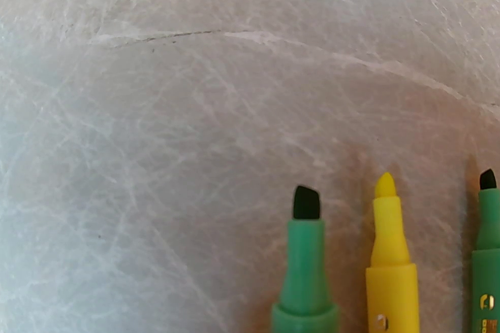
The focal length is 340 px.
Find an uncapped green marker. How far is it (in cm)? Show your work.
Position in the image: (303, 322)
Endpoints: (272, 313), (338, 313)
Apparent size = 338 - 272 = 66 px
Physical size: about 1.4 cm
Depth = focal length * physical size / apparent size = 340 * 1.4 / 66 = 7.2 cm
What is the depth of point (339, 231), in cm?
10.1
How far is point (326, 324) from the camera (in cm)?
6.7
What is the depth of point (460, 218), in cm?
10.5
